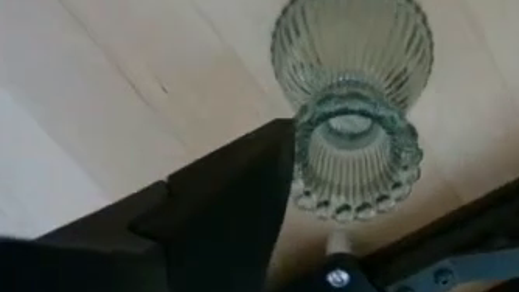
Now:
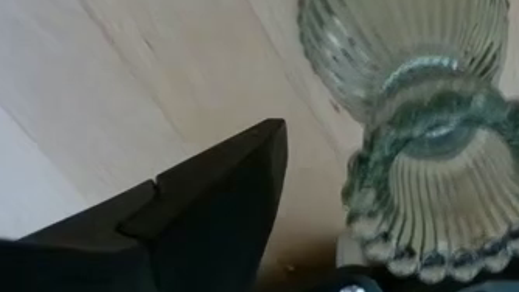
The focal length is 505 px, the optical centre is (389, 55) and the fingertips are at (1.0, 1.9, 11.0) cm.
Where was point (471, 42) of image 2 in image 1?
[390, 65]
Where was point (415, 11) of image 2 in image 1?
[350, 44]
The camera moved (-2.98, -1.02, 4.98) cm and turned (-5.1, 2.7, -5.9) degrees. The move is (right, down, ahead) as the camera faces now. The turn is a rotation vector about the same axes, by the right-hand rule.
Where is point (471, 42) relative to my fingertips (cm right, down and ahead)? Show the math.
Match in image 1: (390, 65)
Lens distortion: small
Corrected for the turn = (390, 65) rotated by (5.1, -2.7, 5.9) degrees = (367, 19)
Disparity in x = 367 − 471 = -104 px
Pixels from centre = 367 − 389 = -22 px
Depth = (focal length × move right − pixels from centre × move ahead) / disparity = (505 × (-2.98) − (-22) × 4.98) / (-104) = (-1504.9 − (-109.56)) / (-104) = -1395.34 / (-104) = 13.4 cm
Right of the camera = (x − centre x) × depth / focal length = (471 − 389) × 13.4 / 505 = 2.2 cm
Down from the camera = (y − centre y) × depth / focal length = (42 − 55) × 13.4 / 505 = -0.3 cm
Offset = (right, down, depth) − fingertips = (2.2, -0.3, 13.4) − (1.0, 1.9, 11.0) = (1.2, -2.2, 2.4) cm
If I closed now, would that point be between the fingertips? no
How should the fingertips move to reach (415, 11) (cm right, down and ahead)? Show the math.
Match in image 1: (350, 44)
Lens distortion: small
Corrected for the turn = (350, 44) rotated by (5.1, -2.7, 5.9) degrees = (329, -7)
Disparity in x = 329 − 415 = -86 px
Pixels from centre = 329 − 389 = -60 px
Depth = (focal length × move right − pixels from centre × move ahead) / disparity = (505 × (-2.98) − (-60) × 4.98) / (-86) = (-1504.9 − (-298.8)) / (-86) = -1206.1 / (-86) = 14.0 cm
Right of the camera = (x − centre x) × depth / focal length = (415 − 389) × 14.0 / 505 = 0.7 cm
Down from the camera = (y − centre y) × depth / focal length = (11 − 55) × 14.0 / 505 = -1.2 cm
Offset = (right, down, depth) − fingertips = (0.7, -1.2, 14.0) − (1.0, 1.9, 11.0) = (-0.3, -3.1, 3.0) cm
If I closed now, would that point be between the fingertips? no
